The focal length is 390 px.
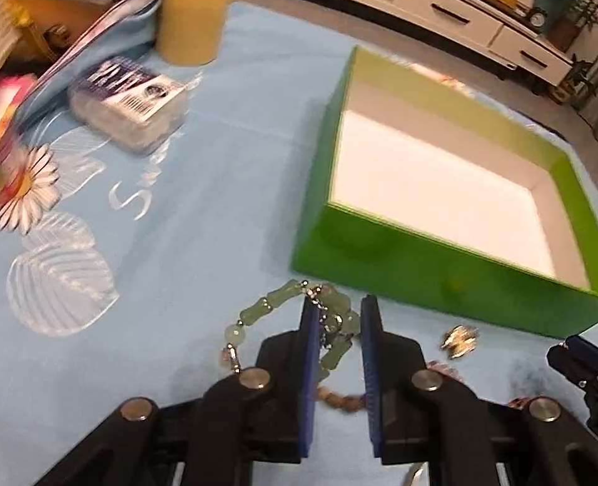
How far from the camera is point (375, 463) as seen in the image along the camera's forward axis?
0.19 metres

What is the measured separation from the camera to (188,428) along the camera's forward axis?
0.217 ft

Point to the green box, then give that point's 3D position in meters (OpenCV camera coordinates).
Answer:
(463, 268), at (0.099, 0.017, 0.218)

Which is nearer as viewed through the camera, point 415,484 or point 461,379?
point 415,484

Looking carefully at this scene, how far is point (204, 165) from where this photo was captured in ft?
0.91

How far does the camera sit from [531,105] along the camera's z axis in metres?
1.82

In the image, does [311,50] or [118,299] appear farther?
[311,50]

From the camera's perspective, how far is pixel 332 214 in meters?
0.20

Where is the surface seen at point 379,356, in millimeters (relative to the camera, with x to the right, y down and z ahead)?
(18, 27, 86)

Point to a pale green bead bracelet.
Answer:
(269, 302)

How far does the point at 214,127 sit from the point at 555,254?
35.6cm

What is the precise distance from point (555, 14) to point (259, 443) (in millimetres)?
2659

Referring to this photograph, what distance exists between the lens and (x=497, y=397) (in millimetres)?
237

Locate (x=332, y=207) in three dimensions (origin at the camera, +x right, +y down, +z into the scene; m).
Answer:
(0.017, -0.018, 0.196)

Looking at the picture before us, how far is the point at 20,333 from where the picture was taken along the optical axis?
17.1cm

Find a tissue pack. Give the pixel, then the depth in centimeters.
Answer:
(126, 104), 24.4 centimeters

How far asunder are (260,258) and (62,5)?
0.30 meters

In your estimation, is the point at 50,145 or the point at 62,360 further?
the point at 50,145

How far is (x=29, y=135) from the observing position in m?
0.23

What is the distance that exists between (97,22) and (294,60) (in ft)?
0.74
